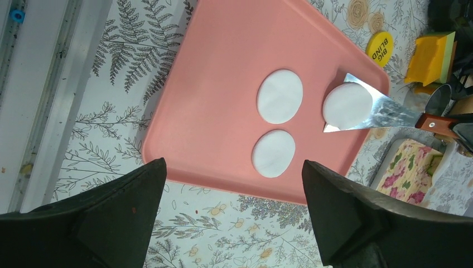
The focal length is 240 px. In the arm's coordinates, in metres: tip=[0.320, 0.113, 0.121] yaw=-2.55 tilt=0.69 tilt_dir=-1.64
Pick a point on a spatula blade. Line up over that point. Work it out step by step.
Spatula blade: at (393, 116)
Going straight down, the gripper lands at: (187, 123)
Gap right in the picture ≈ 0.273 m
Gap up in the picture ≈ -0.016 m (measured in the arm's xy plane; from this camera angle, the point appears above the landing spot)
Picture right, in the arm's axes = (cos(yaw), sin(yaw)) = (cos(-2.55), sin(-2.55)) = (-0.830, -0.558)
Picture up, in the arm's axes = (-sin(yaw), cos(yaw)) = (0.558, -0.830)
Move = gap right * picture right + gap up * picture up = 0.273 * (-0.830, -0.558) + (-0.016) * (0.558, -0.830) = (-0.236, -0.139) m
Goal = tip + move = (0.320, 0.113) + (-0.236, -0.139) = (0.084, -0.026) m
Distance to move = sqrt((-0.236)^2 + (-0.139)^2) = 0.274 m
Lined up before the move (within 0.02 m)? 0.274 >= 0.02, so no
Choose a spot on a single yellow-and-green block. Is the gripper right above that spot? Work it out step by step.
Single yellow-and-green block: at (430, 57)
Going straight down, the gripper lands at: (187, 123)
Gap right in the picture ≈ 0.362 m
Gap up in the picture ≈ 0.060 m
Picture right, in the arm's axes = (cos(yaw), sin(yaw)) = (cos(-2.55), sin(-2.55)) = (-0.830, -0.558)
Picture up, in the arm's axes = (-sin(yaw), cos(yaw)) = (0.558, -0.830)
Move = gap right * picture right + gap up * picture up = 0.362 * (-0.830, -0.558) + 0.060 * (0.558, -0.830) = (-0.267, -0.252) m
Goal = tip + move = (0.320, 0.113) + (-0.267, -0.252) = (0.053, -0.139) m
Distance to move = sqrt((-0.267)^2 + (-0.252)^2) = 0.367 m
Lined up (within 0.02 m)? 0.367 >= 0.02, so no
